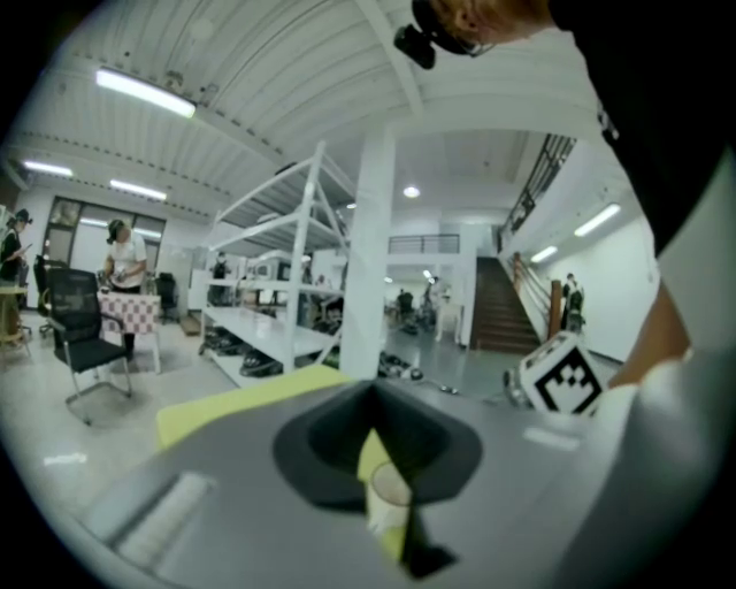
which farther the spot at pixel <262, 323> or the spot at pixel <412, 324>: the spot at pixel <412, 324>
depth of the spot at pixel <508, 273>: 4.24 metres
farthest of the spot at pixel <412, 152> and the spot at pixel <270, 264>: the spot at pixel <412, 152>
camera-to-spot at pixel <454, 171> distance: 4.86 metres
the spot at pixel <429, 174> depth value: 5.05 metres
3D distance between the spot at pixel <508, 273> and the spot at pixel <412, 324>: 3.34 metres
dist the spot at pixel <429, 174> to the spot at pixel <454, 171>: 0.90 metres
